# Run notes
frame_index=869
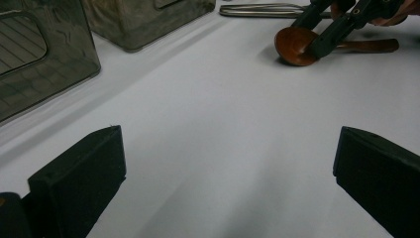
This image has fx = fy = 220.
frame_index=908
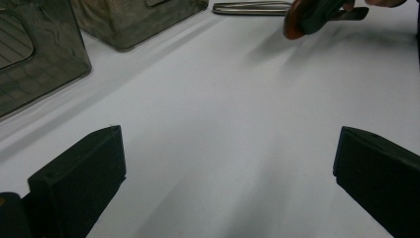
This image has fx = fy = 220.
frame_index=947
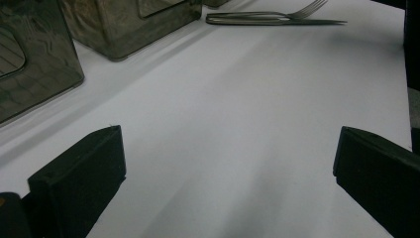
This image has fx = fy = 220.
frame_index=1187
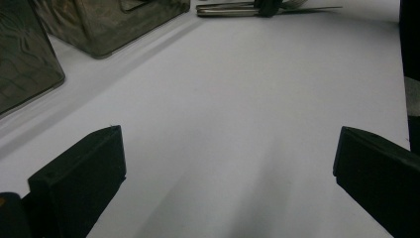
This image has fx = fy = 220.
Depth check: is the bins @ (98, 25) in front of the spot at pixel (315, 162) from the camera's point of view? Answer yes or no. No.
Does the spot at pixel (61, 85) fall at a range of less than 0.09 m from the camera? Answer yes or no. No.
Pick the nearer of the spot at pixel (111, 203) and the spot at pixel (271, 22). spot at pixel (111, 203)
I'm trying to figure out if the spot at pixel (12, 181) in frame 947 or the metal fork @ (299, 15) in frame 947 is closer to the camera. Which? spot at pixel (12, 181) in frame 947
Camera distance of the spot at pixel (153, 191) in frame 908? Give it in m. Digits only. 0.127
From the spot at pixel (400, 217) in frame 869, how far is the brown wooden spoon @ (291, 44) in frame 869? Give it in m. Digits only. 0.191
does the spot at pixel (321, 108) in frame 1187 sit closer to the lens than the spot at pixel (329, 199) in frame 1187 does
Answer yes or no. No.
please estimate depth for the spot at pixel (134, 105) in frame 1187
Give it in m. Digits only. 0.168
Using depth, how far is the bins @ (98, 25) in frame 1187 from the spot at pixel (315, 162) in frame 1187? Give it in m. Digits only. 0.202
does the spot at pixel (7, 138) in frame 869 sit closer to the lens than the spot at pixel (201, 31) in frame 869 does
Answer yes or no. Yes.
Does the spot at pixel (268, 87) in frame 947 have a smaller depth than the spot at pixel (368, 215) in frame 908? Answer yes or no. No.
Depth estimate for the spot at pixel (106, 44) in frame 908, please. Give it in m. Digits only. 0.213
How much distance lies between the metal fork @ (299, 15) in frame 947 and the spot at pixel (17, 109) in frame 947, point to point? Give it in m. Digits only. 0.369
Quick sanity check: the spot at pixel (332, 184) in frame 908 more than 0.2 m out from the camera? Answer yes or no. No.
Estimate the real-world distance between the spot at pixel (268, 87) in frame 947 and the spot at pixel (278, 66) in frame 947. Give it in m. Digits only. 0.045
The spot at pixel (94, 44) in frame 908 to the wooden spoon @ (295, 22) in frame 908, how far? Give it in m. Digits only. 0.200
